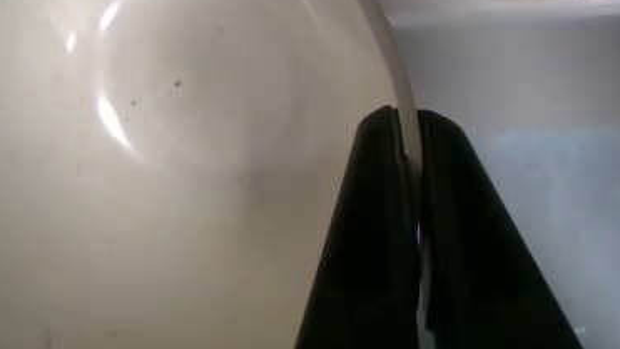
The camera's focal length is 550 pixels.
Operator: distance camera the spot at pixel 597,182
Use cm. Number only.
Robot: 58.5
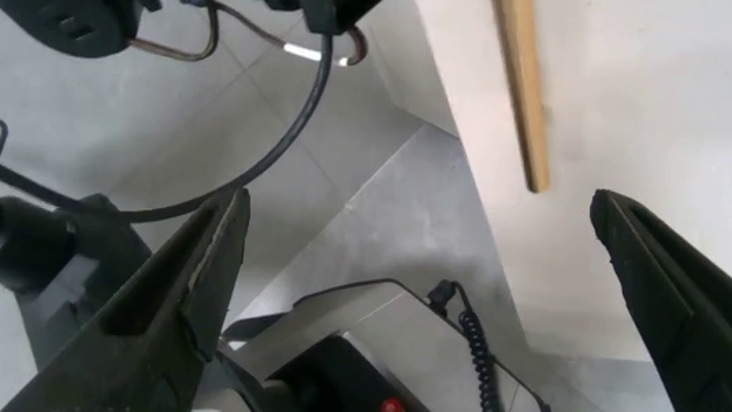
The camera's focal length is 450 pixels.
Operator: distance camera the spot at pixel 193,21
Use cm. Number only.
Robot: 62.4
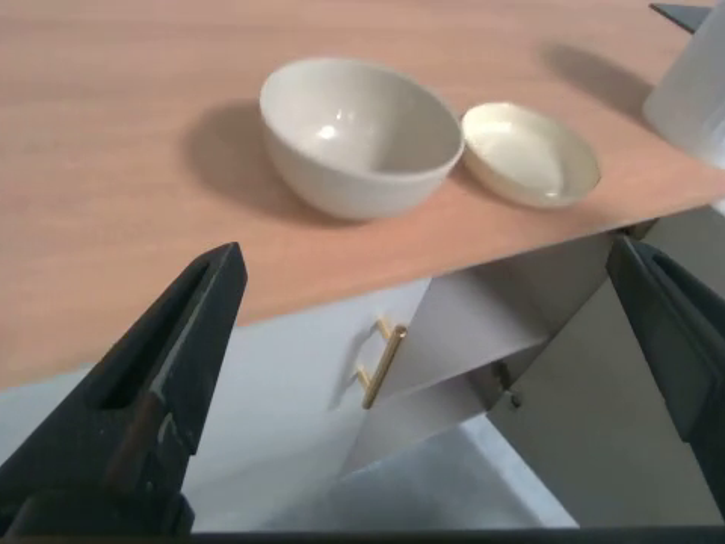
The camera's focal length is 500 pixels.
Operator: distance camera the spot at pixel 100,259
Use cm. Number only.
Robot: 27.7
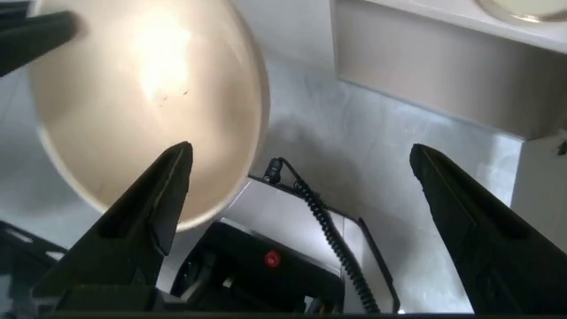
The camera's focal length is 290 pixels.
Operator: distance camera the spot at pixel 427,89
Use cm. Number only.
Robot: 57.2
